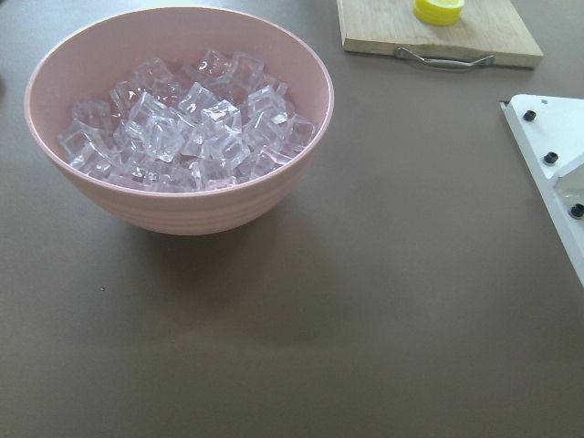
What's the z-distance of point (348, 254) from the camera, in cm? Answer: 32.9 centimetres.
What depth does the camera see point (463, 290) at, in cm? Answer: 32.6 centimetres.
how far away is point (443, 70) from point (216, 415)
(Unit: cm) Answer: 41.1 centimetres.
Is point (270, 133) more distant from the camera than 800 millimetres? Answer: No.
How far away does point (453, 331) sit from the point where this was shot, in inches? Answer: 12.1 inches.
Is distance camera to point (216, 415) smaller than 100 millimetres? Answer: No.
